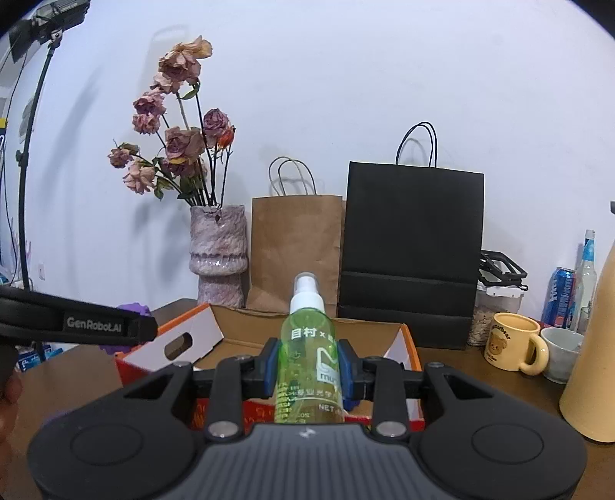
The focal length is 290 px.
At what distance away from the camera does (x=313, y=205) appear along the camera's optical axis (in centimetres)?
55.8

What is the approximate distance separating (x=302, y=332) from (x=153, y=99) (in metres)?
0.530

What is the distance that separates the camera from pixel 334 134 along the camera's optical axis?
22.50 inches

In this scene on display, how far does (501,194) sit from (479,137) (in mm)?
134

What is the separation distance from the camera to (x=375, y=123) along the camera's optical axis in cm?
54.3

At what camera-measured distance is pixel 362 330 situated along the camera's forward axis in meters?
0.426

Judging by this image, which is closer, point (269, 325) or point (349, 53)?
point (269, 325)

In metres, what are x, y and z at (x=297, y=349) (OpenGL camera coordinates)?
(-0.005, -0.031, -0.123)

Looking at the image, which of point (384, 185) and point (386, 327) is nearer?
point (386, 327)

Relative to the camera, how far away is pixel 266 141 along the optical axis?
612 mm

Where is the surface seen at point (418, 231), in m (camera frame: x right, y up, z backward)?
(0.189, 0.081, -0.466)

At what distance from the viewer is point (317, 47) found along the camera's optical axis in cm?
53.0

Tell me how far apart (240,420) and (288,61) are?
0.754 metres

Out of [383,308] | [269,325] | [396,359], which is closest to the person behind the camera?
[396,359]

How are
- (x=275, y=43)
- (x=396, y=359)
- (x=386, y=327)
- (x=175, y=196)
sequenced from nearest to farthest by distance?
(x=396, y=359)
(x=386, y=327)
(x=275, y=43)
(x=175, y=196)

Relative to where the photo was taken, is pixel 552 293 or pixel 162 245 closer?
pixel 552 293

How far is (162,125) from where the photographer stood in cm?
66.6

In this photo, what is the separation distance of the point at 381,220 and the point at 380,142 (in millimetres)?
204

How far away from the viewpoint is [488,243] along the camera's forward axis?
53.1 cm

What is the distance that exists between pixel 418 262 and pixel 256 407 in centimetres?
37.0

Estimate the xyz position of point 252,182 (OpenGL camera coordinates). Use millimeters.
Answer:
(-133, 227, -641)

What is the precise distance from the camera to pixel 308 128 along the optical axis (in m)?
0.583

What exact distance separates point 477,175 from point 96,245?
3.816 feet
